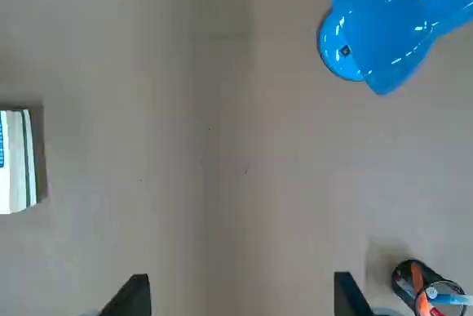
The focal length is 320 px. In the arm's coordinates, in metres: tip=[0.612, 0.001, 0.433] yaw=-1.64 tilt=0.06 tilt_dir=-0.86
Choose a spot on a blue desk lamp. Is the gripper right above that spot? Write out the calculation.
Blue desk lamp: pixel (391, 28)
Where the gripper would land: (248, 177)
Gap right in the picture ≈ 0.120 m
Gap up in the picture ≈ 0.158 m
Picture right, in the arm's axes = (cos(yaw), sin(yaw)) = (cos(-1.64), sin(-1.64)) = (-0.069, -0.998)
Picture up, in the arm's axes = (-sin(yaw), cos(yaw)) = (0.998, -0.069)
Move = gap right × picture right + gap up × picture up = 0.120 × (-0.069, -0.998) + 0.158 × (0.998, -0.069) = (0.149, -0.131) m
New position = tip + move = (0.612, 0.001) + (0.149, -0.131) = (0.761, -0.130) m
Distance to move = √(0.149² + (-0.131)²) = 0.198 m
Lined up (within 0.02 m)? 0.198 ≥ 0.02, so no
